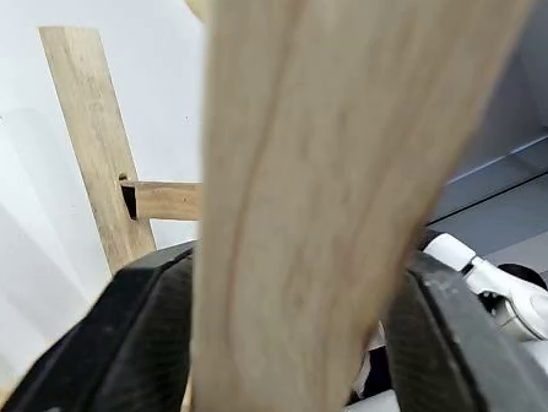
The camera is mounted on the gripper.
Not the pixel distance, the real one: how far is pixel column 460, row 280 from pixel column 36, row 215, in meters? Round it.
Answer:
About 0.32 meters, straight-line.
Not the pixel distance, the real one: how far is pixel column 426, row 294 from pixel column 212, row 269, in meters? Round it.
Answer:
About 0.04 meters, straight-line.
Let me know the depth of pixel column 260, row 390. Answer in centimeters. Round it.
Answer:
Close to 7 centimeters.
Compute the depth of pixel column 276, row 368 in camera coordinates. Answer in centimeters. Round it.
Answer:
It's 7 centimeters away.
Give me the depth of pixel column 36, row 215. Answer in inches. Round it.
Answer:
Its depth is about 12 inches.
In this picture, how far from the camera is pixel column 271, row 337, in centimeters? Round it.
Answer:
7 centimeters.
